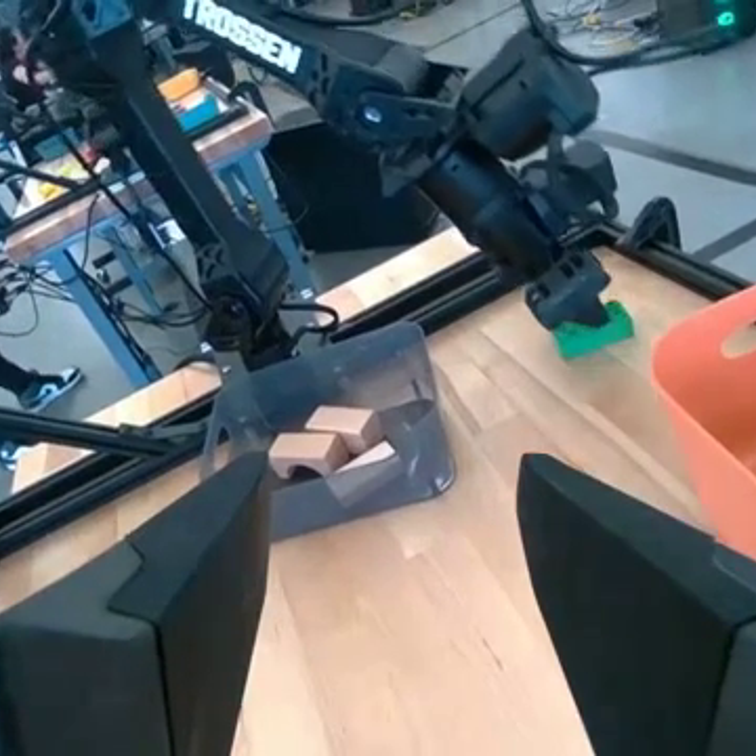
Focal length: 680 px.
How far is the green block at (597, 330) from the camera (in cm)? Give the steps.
Physical size ≈ 6.4 cm
Endpoints: (558, 349), (628, 316)
Size in pixels = √((628 - 558)² + (349 - 316)²) = 77 px
Depth = focal length × physical size / size in pixels = 680 × 6.4 / 77 = 56.5 cm
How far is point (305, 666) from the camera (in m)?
0.45
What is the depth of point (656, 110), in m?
2.81
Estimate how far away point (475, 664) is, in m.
0.40
